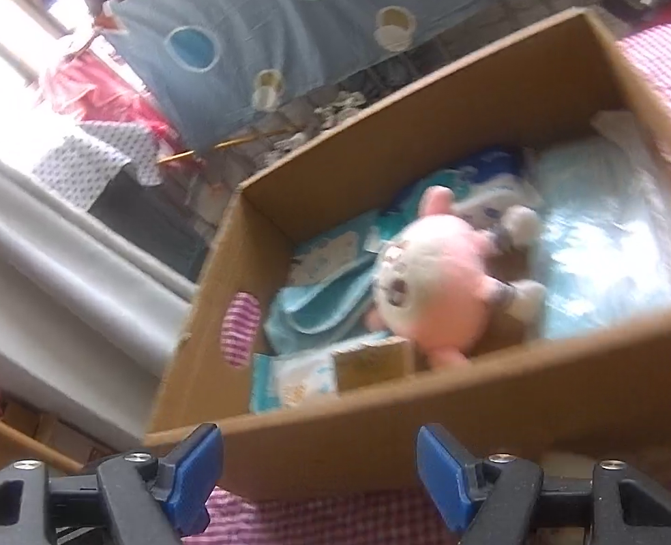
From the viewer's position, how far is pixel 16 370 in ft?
3.633

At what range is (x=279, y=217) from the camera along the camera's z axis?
0.520 m

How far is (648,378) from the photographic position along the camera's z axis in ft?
0.574

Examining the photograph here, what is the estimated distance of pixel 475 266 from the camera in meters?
0.316

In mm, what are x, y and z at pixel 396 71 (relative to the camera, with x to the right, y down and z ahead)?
(230, -759, 1808)

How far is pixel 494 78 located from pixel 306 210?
22.6cm

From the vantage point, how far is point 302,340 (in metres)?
0.433

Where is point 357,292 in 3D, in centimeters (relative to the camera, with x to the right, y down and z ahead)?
(1.7, 1.6, 40.1)

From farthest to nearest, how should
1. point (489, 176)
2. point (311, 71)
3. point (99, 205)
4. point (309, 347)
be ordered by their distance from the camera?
1. point (311, 71)
2. point (99, 205)
3. point (309, 347)
4. point (489, 176)

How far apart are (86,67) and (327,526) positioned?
2192 millimetres

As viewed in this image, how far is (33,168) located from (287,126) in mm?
1078

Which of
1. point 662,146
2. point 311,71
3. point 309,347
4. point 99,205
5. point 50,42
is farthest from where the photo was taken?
point 50,42

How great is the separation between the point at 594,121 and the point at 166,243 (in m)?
1.493

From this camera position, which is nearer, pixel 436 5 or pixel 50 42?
pixel 436 5

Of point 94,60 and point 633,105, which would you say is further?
point 94,60

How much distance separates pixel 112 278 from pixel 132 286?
61 mm

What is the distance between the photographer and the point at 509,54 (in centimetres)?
35.2

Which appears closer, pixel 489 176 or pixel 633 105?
pixel 633 105

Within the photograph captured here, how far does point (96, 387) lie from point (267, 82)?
129.0 centimetres

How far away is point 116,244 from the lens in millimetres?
1298

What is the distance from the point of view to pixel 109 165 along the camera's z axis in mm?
1467

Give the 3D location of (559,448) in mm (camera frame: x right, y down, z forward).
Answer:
(115, 88, 231)

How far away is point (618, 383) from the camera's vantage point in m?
0.181
